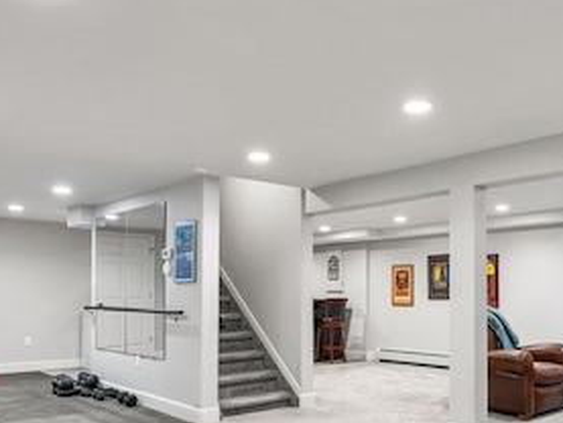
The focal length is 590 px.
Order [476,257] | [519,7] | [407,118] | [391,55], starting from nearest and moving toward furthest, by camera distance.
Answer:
[519,7], [391,55], [407,118], [476,257]

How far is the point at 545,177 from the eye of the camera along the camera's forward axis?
4190 millimetres

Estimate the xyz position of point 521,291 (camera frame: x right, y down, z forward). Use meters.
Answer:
(3.54, 1.17, 8.09)

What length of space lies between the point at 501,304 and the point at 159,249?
5.00 metres

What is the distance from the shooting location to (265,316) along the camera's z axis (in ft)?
22.6

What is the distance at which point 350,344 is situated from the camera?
10.7m

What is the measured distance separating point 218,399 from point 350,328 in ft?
17.2

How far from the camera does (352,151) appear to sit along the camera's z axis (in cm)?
474

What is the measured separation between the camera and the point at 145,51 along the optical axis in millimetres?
3050

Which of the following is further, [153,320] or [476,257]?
[153,320]

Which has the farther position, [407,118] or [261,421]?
[261,421]

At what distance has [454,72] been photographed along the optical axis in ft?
9.93

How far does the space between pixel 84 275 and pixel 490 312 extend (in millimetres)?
6834

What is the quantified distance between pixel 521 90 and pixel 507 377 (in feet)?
10.3

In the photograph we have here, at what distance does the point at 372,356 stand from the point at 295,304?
172 inches

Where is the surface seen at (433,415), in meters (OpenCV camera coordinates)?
(1.51, 2.02, 5.42)

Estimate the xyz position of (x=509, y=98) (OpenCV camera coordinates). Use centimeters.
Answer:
(134, -65, 335)

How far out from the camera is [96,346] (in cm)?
768

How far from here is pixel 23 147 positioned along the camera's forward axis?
201 inches

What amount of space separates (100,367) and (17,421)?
1.84 meters

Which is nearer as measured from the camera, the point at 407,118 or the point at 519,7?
the point at 519,7

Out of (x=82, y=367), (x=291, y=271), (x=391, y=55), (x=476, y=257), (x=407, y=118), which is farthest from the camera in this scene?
(x=82, y=367)

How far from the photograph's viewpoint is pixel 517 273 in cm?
819
